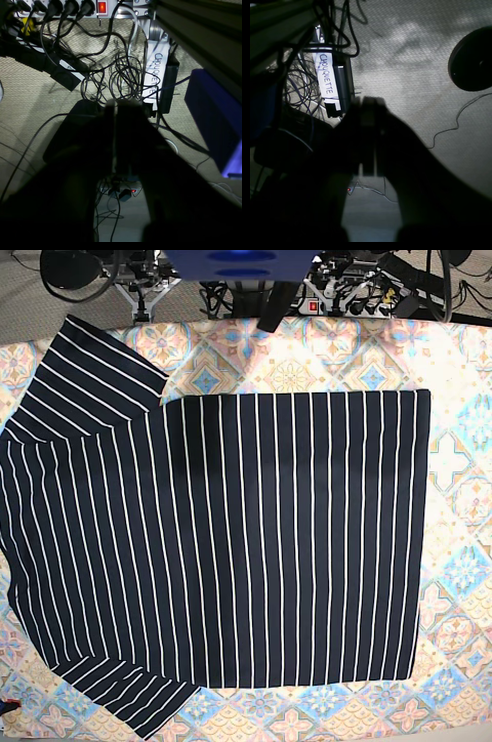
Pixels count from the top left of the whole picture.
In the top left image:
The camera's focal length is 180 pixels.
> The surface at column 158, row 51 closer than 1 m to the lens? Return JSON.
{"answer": true}
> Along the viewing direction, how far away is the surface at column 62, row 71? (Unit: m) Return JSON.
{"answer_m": 0.613}
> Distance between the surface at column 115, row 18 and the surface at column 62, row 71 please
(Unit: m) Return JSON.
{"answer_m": 0.243}
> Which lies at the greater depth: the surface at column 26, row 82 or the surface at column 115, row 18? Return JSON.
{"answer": "surface at column 26, row 82"}
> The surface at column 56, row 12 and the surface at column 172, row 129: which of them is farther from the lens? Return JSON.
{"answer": "surface at column 172, row 129"}
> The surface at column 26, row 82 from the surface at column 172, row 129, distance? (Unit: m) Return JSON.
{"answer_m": 0.616}
